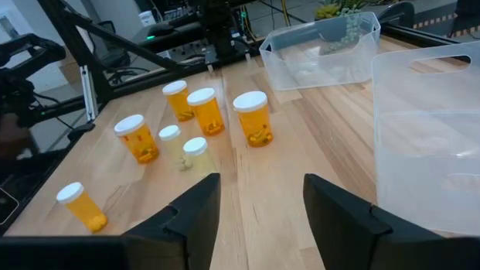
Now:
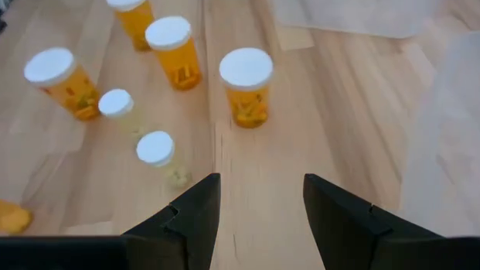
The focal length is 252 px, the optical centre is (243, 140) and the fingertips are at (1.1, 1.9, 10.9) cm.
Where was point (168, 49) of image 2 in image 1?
[200, 103]
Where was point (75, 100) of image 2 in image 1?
[141, 145]
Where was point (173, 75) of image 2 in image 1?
[205, 127]
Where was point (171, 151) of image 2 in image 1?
[204, 146]
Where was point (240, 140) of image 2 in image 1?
[254, 155]
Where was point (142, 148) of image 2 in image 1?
[186, 146]
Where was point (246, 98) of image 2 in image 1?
[254, 124]
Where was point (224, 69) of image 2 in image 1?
[235, 102]
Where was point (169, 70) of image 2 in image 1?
[203, 125]
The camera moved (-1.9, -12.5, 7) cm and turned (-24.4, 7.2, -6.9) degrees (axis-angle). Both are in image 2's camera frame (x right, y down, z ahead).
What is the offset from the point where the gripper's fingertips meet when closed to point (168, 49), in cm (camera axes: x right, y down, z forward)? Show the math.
Match in image 1: (200, 103)
Lens distortion: small
Corrected for the turn = (200, 103) rotated by (24.4, -7.2, 6.9) degrees = (168, -34)
Disparity in y = -34 - 49 = -83 px
Pixels from centre = -34 - 140 = -174 px
Depth = (focal length * move down - pixels from centre * move ahead) / disparity = (252 * (-12.5) - (-174) * 7) / (-83) = (-3150 - (-1218)) / (-83) = -1932 / (-83) = 23.3 cm
Right of the camera = (x - centre x) * depth / focal length = (168 - 243) * 23.3 / 252 = -6.9 cm
Down from the camera = (y - centre y) * depth / focal length = (49 - 140) * 23.3 / 252 = -8.4 cm
Offset = (right, down, depth) - fingertips = (-6.9, -8.4, 23.3) - (1.1, 1.9, 10.9) = (-8.0, -10.3, 12.4) cm
Would closing now pinch that exact spot? no
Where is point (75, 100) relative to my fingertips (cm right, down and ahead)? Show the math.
Match in image 1: (141, 145)
Lens distortion: small
Corrected for the turn = (141, 145) rotated by (24.4, -7.2, 6.9) degrees = (96, 11)
Disparity in y = 11 - 100 = -89 px
Pixels from centre = 11 - 140 = -129 px
Depth = (focal length * move down - pixels from centre * move ahead) / disparity = (252 * (-12.5) - (-129) * 7) / (-89) = (-3150 - (-903)) / (-89) = -2247 / (-89) = 25.2 cm
Right of the camera ≈ -17.0 cm
Down from the camera ≈ -4.1 cm
Offset = (right, down, depth) - fingertips = (-17.0, -4.1, 25.2) - (1.1, 1.9, 10.9) = (-18.1, -6.0, 14.3) cm
Would closing now pinch that exact spot? no
